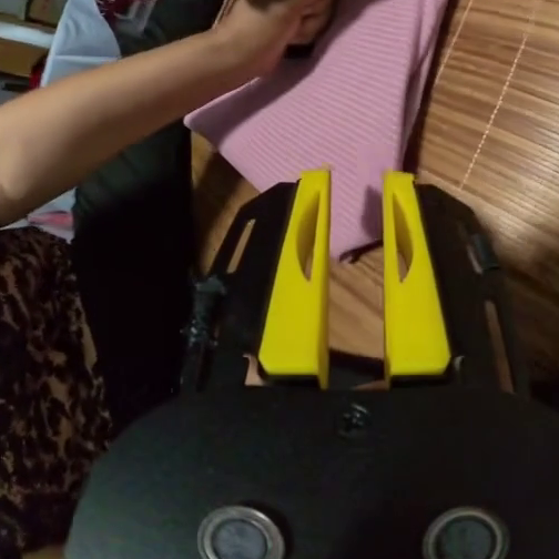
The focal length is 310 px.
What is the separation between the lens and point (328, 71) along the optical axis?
262 millimetres

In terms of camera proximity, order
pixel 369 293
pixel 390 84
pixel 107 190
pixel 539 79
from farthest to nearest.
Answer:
pixel 107 190 → pixel 369 293 → pixel 390 84 → pixel 539 79

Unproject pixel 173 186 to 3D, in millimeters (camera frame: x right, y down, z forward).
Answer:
(-207, -163, 569)

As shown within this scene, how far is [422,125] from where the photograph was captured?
23.8cm

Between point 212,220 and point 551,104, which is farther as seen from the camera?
point 212,220

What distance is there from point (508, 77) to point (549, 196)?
10.9 cm

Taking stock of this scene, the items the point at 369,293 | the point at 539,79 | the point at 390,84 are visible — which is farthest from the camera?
the point at 369,293

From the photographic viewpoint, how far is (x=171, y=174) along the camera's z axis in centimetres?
56.0

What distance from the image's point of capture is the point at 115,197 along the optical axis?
520 mm

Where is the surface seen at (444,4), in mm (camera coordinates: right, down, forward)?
(132, -231, 166)

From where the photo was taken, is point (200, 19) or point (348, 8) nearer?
point (348, 8)

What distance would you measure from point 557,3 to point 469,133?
0.15 metres

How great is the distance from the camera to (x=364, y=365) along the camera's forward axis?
338 mm

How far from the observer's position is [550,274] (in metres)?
0.18

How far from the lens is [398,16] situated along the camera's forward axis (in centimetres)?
19.3

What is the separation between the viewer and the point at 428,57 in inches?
7.80

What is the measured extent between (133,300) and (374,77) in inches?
19.54

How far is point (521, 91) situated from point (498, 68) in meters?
0.03

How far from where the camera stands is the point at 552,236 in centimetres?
17.7

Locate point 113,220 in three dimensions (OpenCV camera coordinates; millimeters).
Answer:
(-297, -86, 520)

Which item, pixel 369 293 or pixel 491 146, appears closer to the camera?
pixel 491 146

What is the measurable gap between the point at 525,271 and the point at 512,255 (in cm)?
1.7

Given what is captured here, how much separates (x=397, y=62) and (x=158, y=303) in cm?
52.6
